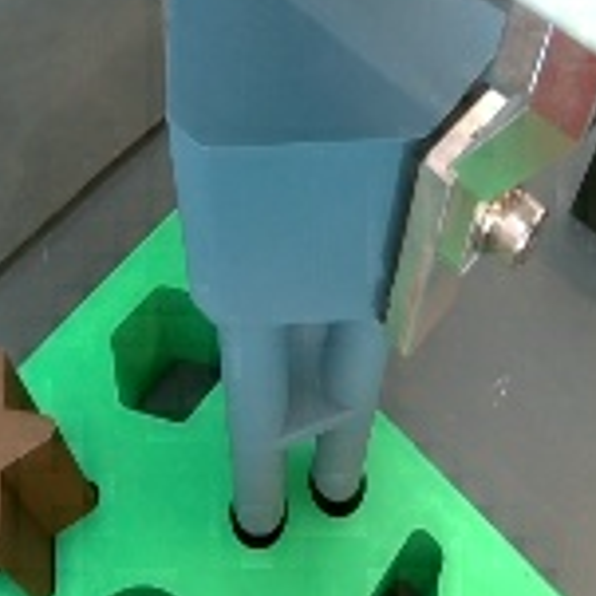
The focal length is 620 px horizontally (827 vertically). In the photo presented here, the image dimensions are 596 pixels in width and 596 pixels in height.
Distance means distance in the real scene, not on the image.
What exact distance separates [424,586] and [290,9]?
18.7 cm

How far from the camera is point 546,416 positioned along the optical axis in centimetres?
30.6

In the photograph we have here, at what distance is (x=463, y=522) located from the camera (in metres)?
0.232

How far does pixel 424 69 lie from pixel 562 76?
0.035m

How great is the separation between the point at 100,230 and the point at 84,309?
0.092 m

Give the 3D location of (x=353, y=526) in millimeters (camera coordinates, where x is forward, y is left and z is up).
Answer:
(232, -20, -64)

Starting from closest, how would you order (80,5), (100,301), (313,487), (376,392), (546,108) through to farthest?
(546,108), (376,392), (313,487), (100,301), (80,5)

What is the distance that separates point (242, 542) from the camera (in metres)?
0.228

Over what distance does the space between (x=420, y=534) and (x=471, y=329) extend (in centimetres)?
11.8

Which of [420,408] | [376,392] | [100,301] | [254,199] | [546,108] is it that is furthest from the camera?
[420,408]

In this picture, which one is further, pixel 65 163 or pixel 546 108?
pixel 65 163

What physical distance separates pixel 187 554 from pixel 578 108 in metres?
0.180

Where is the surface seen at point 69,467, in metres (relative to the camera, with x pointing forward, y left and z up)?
(0.207, 0.079, -0.044)

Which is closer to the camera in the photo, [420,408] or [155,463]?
[155,463]

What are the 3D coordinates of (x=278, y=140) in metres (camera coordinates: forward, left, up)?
(0.114, 0.004, 0.022)

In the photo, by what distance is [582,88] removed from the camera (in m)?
0.097

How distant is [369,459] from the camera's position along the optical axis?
0.243 m

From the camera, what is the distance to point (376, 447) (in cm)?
24.5

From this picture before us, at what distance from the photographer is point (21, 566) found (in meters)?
0.195

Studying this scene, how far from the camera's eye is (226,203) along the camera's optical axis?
12.1cm

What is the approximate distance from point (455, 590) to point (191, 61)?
168 mm

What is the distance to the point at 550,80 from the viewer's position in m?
0.098
